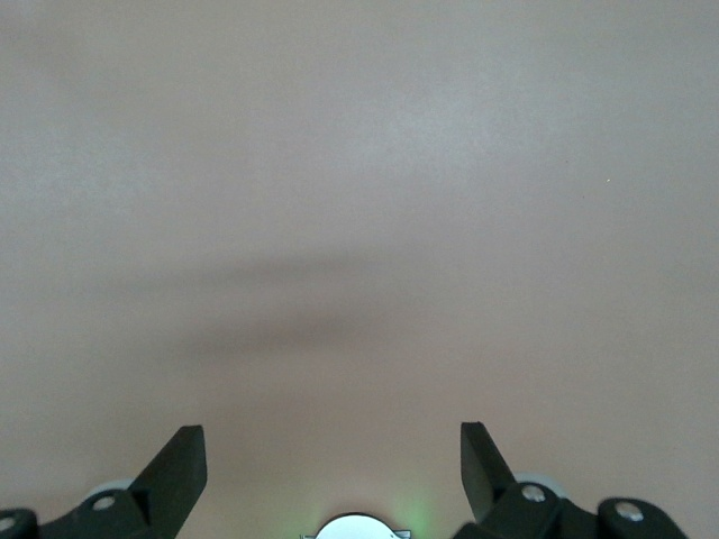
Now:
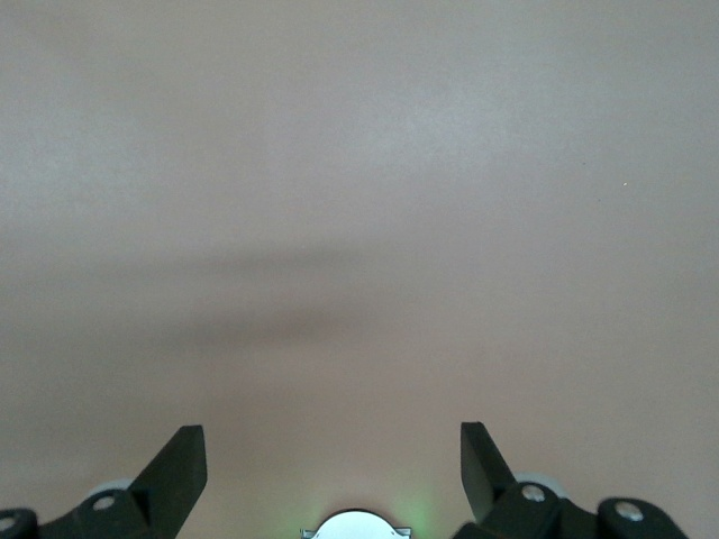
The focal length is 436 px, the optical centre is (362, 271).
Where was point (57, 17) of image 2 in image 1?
[44, 36]
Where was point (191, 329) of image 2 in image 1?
[185, 338]
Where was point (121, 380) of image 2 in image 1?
[118, 390]
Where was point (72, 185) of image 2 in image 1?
[63, 200]
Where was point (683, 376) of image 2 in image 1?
[675, 369]
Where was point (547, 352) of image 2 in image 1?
[538, 349]
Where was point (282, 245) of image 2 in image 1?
[271, 252]
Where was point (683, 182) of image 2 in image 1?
[666, 176]
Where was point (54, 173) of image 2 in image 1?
[45, 189]
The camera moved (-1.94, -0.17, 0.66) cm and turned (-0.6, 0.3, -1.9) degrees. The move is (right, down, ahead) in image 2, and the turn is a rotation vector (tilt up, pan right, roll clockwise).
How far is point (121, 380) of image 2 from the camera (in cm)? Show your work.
Same point in image 1: (118, 390)
Lens distortion: small
With the camera's turn undone = (118, 390) rotated by (0.6, -0.3, 1.9) degrees = (112, 377)
Shift in x = 112 - 121 = -9 px, too small to triangulate
Depth by eye ~ 69.7 cm
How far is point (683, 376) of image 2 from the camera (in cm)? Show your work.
Same point in image 1: (675, 369)
Lens distortion: small
With the camera's turn undone = (675, 369) rotated by (0.6, -0.3, 1.9) degrees = (667, 374)
Shift in x = 667 - 683 = -16 px
Pixels from centre = 667 - 362 = 305 px
Depth = (focal length * move right - pixels from centre * move ahead) / shift = (436 * (-1.94) - 305 * 0.66) / (-16) = (-845.84 - 201.3) / (-16) = -1047.14 / (-16) = 65.4 cm
